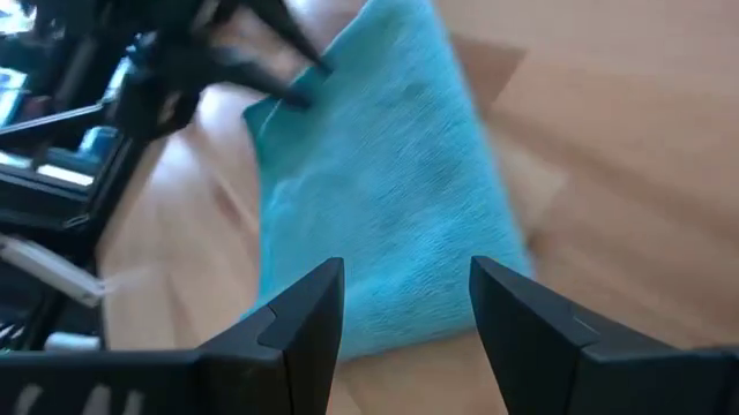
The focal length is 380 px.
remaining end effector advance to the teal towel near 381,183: 104 millimeters
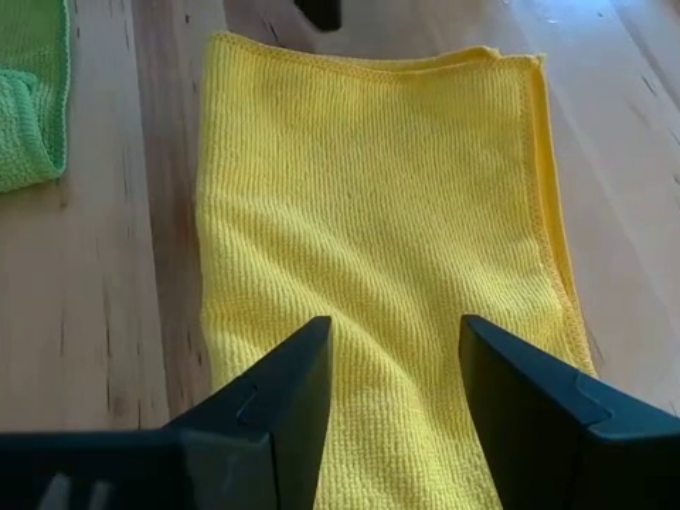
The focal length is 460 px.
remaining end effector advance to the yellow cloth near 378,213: 104 millimeters
